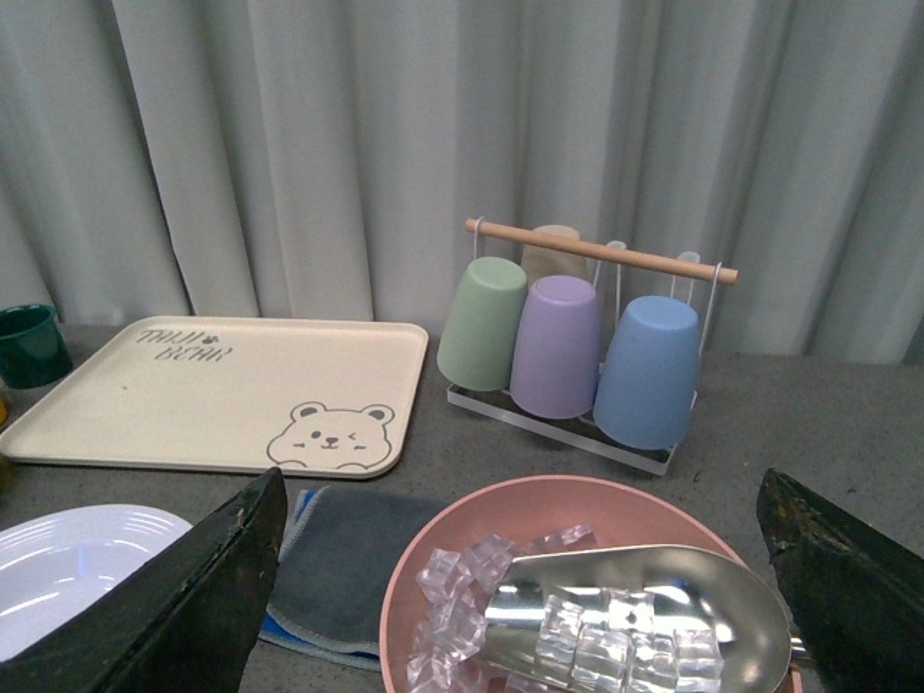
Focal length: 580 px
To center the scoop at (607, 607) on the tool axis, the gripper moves 6.6cm right and 19.0cm down.
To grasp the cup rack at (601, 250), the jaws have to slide right.
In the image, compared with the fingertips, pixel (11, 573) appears lower.
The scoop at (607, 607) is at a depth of 29.3cm.
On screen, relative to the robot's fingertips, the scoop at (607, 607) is lower.
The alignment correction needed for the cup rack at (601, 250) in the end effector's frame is 11.1cm right and 10.3cm down.
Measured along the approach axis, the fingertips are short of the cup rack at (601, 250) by 40.3cm.
